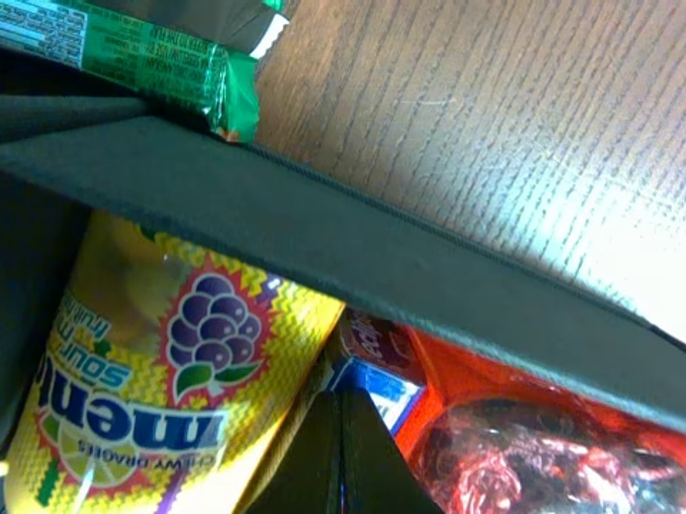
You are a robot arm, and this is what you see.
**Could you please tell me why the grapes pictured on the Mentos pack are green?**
They're actually purple.

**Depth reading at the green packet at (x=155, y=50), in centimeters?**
about 10.0 centimeters

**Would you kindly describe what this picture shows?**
A dark gripper reaches toward a black-edged container holding a yellow Mentos pack and other colourful packages, with a green wrapper lying at the upper left near a wood-grain surface.

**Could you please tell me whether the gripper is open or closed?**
It appears closed.

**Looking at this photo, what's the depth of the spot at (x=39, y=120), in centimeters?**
about 6.2 centimeters

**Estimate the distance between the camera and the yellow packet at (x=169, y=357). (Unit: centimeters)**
about 8.3 centimeters

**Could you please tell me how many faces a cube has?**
Six faces.

